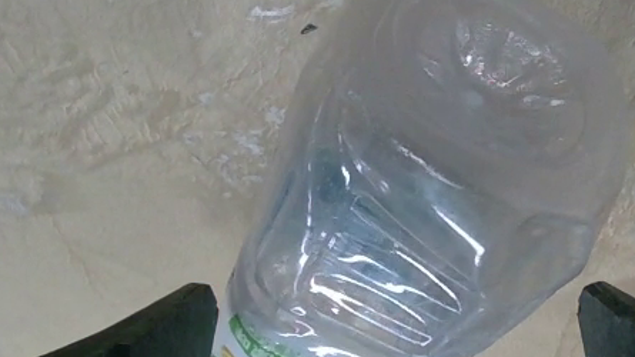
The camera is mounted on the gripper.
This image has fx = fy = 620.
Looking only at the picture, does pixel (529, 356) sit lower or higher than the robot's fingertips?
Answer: lower
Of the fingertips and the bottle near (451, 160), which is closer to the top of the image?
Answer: the bottle near (451, 160)
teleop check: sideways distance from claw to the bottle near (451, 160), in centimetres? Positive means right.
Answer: 1.2
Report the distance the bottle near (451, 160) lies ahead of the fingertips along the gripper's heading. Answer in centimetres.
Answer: 1.0
